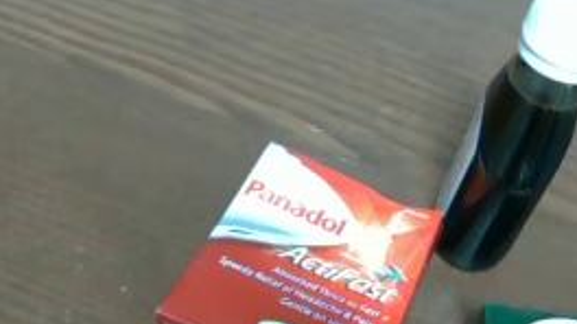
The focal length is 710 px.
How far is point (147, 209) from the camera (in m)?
0.275
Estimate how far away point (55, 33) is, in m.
0.328
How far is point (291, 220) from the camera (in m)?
0.247
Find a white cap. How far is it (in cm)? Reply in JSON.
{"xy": [575, 18], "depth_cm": 21.9}
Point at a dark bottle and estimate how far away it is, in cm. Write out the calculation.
Location: (516, 136)
Edge pixels: (480, 104), (567, 146)
Span in pixels = sqrt((567 - 480)**2 + (146 - 104)**2) = 97 px
Actual span ~ 3.3 cm
Depth = focal length * actual span / span in pixels = 710 * 3.3 / 97 = 24.2 cm
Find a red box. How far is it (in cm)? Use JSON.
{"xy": [285, 309], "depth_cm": 22.3}
